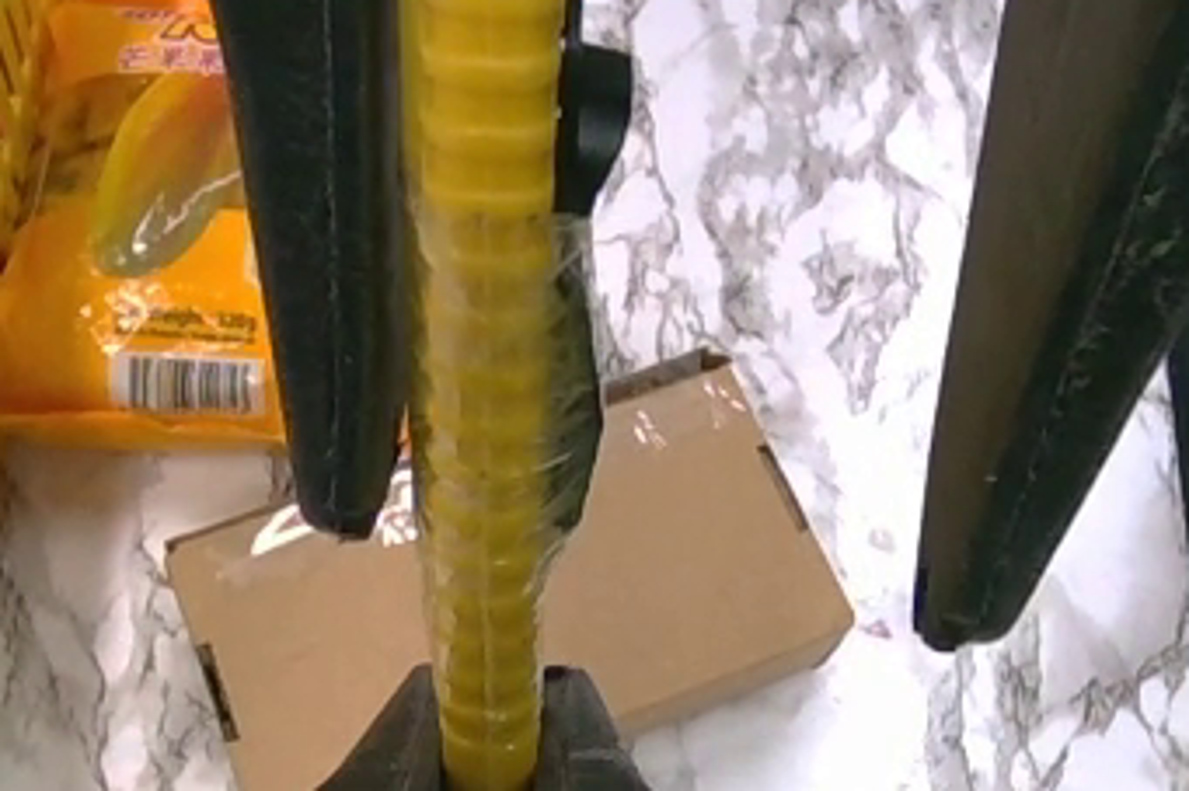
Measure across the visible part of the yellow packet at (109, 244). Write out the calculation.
Actual span ≈ 15.2 cm
Endpoints: (71, 2), (141, 446)
Span in the image = sqrt((141 - 71)^2 + (446 - 2)^2) = 449 px
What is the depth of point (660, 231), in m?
0.507
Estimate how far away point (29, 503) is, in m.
0.454
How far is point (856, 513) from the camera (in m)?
0.467
